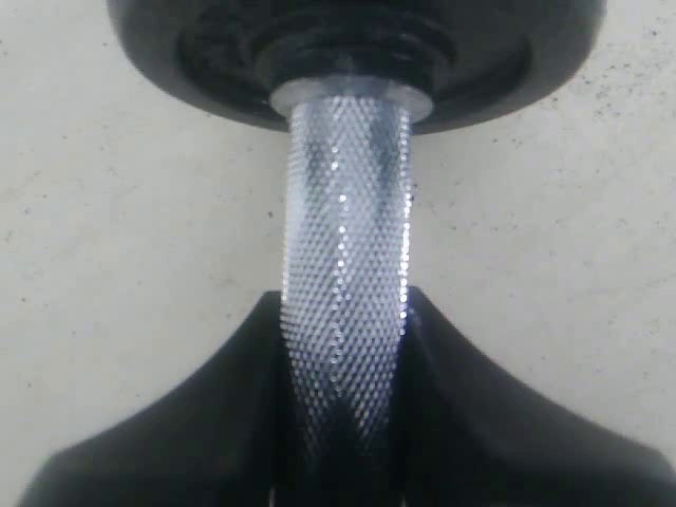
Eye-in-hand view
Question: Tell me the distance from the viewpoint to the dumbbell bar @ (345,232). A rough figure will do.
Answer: 94 millimeters

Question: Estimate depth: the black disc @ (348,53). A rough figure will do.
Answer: 89 millimeters

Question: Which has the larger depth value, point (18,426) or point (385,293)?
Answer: point (18,426)

